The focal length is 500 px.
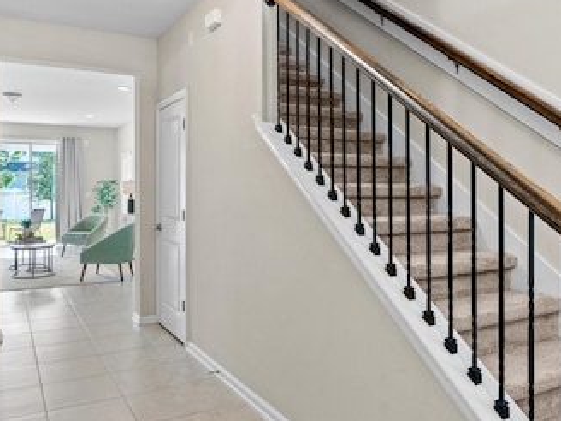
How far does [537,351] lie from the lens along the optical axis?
2.22 m

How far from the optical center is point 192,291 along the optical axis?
3.88 m

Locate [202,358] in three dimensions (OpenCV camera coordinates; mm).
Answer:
(-567, 1061, 3672)

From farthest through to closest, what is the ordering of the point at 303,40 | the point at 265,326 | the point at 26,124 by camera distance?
1. the point at 26,124
2. the point at 303,40
3. the point at 265,326

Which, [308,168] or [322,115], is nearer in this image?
[308,168]

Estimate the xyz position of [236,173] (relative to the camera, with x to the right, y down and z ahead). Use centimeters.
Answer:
(-28, -23, 314)

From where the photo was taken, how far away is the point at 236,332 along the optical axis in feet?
10.5

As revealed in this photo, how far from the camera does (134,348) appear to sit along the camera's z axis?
399cm

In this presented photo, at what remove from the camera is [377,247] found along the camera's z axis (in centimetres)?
214

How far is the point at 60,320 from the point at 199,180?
2.22 meters

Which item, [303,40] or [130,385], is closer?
[130,385]

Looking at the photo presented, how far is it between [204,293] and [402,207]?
1.62 m

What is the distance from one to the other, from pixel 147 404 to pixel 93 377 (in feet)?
2.05

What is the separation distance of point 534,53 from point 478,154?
122cm

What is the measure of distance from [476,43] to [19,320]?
4517 millimetres

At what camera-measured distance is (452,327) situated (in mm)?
1858

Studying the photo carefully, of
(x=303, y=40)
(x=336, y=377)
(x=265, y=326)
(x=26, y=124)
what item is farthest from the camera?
(x=26, y=124)

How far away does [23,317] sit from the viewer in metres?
4.88

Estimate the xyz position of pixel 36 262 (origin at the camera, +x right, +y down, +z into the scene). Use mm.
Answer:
(-4201, 886, 8597)

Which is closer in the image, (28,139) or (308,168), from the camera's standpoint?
(308,168)

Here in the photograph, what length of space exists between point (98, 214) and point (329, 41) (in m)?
8.76

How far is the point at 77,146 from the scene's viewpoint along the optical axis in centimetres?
1088

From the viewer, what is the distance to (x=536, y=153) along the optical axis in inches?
101
